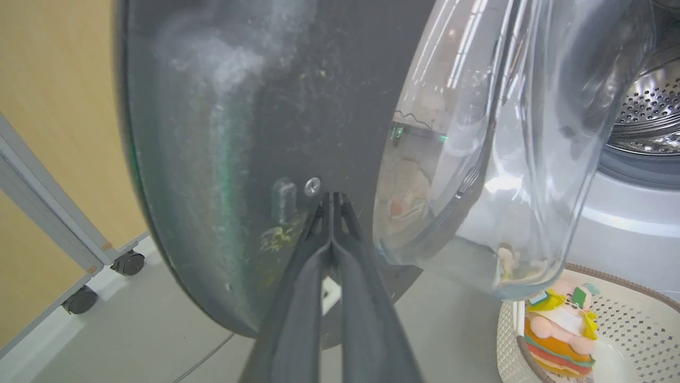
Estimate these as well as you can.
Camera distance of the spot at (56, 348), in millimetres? 570
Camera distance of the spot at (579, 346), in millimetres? 400
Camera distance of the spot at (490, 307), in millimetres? 559
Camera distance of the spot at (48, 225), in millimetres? 553
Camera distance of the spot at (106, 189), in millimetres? 639
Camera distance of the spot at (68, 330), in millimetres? 609
